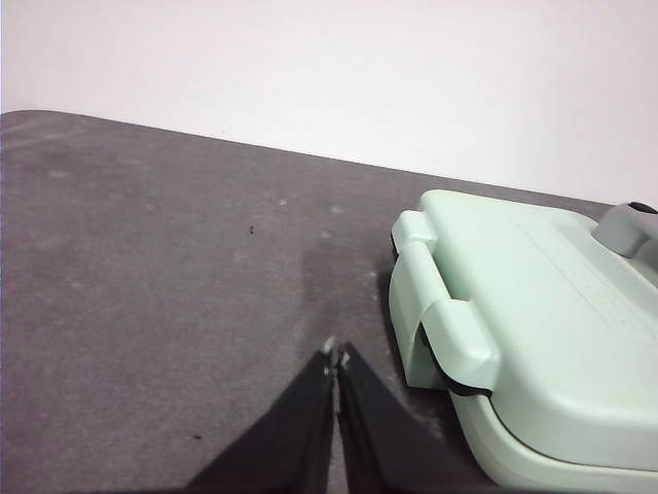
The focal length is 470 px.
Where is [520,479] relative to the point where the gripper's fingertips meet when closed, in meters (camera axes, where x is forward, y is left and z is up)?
(0.099, -0.086, -0.080)

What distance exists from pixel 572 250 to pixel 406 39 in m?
0.426

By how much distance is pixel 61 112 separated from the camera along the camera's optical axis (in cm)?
66.1

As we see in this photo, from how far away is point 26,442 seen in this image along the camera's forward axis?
0.230m

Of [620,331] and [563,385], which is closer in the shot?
[563,385]

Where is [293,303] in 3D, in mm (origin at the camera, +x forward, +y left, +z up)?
(373, 35, -44)

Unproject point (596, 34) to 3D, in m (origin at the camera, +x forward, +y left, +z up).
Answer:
(0.661, -0.367, 0.301)

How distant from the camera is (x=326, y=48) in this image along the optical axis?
64.7 centimetres

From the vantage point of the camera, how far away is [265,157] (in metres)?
0.661

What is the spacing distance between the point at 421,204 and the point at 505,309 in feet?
0.524

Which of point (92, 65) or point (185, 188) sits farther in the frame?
point (92, 65)

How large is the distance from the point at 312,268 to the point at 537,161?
1.640 ft

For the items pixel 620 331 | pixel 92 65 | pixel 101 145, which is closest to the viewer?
pixel 620 331

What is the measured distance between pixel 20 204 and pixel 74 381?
235 mm

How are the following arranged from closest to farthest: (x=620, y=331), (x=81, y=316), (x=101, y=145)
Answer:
(x=620, y=331) → (x=81, y=316) → (x=101, y=145)

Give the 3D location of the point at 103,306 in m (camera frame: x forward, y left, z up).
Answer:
(0.326, 0.162, -0.041)

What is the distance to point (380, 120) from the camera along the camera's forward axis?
70.2cm

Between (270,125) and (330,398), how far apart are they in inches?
25.04

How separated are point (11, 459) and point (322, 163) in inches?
21.19

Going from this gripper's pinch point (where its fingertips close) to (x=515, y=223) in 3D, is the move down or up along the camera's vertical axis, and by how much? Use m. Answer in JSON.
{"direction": "up", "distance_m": 0.049}

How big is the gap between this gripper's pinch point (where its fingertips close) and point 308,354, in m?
0.207

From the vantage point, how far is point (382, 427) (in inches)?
3.14

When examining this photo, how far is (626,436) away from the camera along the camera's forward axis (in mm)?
205

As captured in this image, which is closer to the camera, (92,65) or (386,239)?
(386,239)

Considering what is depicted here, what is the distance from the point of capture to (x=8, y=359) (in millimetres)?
270

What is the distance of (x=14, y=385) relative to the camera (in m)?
0.257

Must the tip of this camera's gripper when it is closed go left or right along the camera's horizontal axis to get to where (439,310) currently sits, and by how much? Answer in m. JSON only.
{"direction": "right", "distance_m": 0.057}
